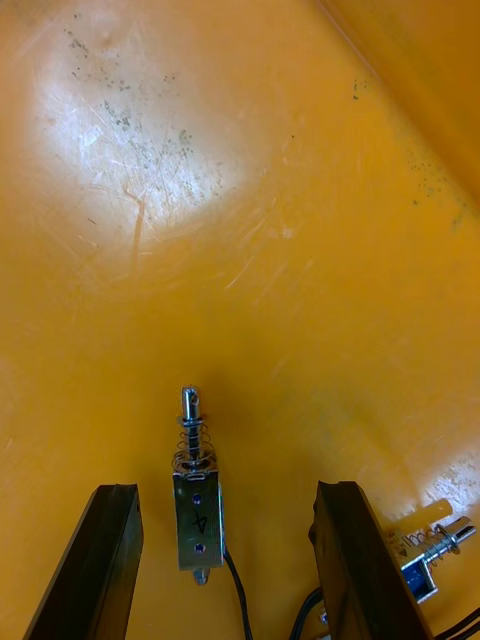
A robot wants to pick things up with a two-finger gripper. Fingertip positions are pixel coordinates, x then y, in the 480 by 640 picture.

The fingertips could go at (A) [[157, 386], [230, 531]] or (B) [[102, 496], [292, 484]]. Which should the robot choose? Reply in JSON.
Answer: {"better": "B", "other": "slips"}

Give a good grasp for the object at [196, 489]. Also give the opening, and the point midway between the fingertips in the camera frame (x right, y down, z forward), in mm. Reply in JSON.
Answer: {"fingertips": [[140, 485], [255, 476]], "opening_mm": 37, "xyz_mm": [-10, 54, 124]}

